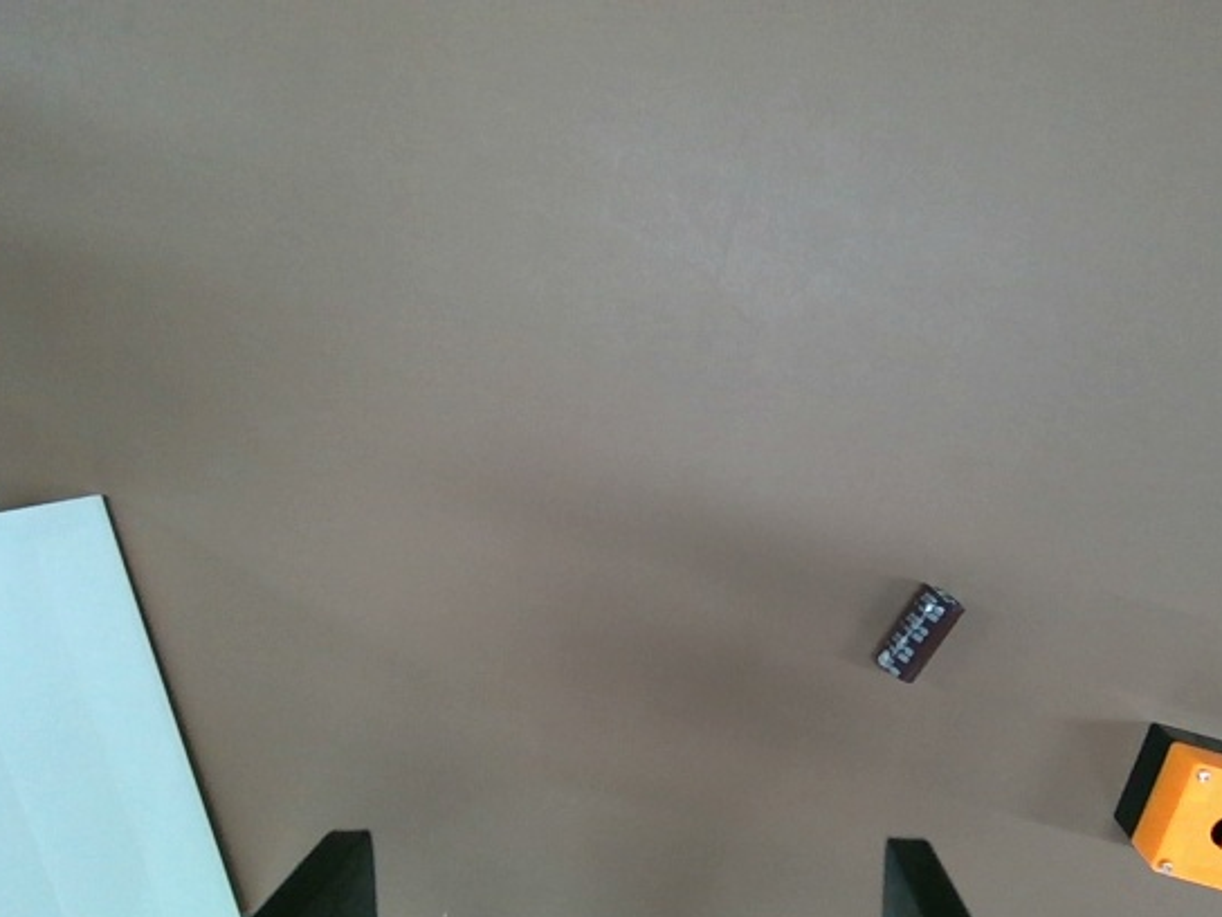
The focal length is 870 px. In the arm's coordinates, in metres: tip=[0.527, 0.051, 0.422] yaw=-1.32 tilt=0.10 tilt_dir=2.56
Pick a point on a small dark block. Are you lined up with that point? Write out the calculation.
Small dark block: pixel (919, 630)
Where the gripper would land: (720, 515)
Offset right in the image: about 0.129 m
Offset up in the image: about -0.070 m
Image right, in the arm's axes = (cos(yaw), sin(yaw)) = (cos(-1.32), sin(-1.32)) = (0.248, -0.969)
Image up, in the arm's axes = (-sin(yaw), cos(yaw)) = (0.969, 0.248)
Move = offset right * image right + offset up * image up = 0.129 * (0.248, -0.969) + (-0.070) * (0.969, 0.248) = (-0.036, -0.142) m
New position = tip + move = (0.527, 0.051) + (-0.036, -0.142) = (0.491, -0.091) m
Distance to move = sqrt((-0.036)^2 + (-0.142)^2) = 0.146 m
Lined up (within 0.02 m)? 0.146 >= 0.02, so no
